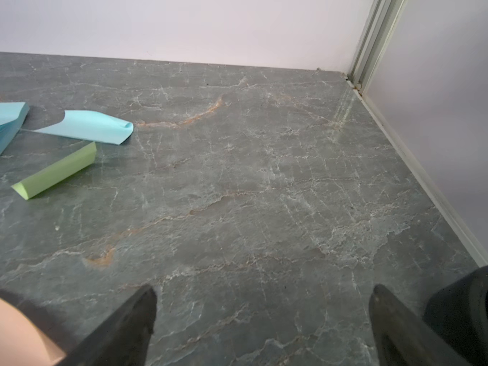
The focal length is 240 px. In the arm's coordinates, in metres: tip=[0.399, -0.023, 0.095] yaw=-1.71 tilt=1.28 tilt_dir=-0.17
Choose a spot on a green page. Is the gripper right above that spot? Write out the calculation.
Green page: pixel (79, 159)
Where the gripper would land: (249, 352)
Gap right in the picture ~ -0.157 m
Gap up in the picture ~ 0.122 m
Picture right, in the arm's axes = (cos(yaw), sin(yaw)) = (cos(-1.71), sin(-1.71)) = (-0.139, -0.990)
Picture up, in the arm's axes = (-sin(yaw), cos(yaw)) = (0.990, -0.139)
Move = gap right * picture right + gap up * picture up = -0.157 * (-0.139, -0.990) + 0.122 * (0.990, -0.139) = (0.143, 0.138) m
Target = tip + move = (0.399, -0.023) + (0.143, 0.138) = (0.542, 0.115) m
Distance to move = sqrt(0.143**2 + 0.138**2) = 0.199 m
Lined up (within 0.02 m)? 0.199 >= 0.02, so no
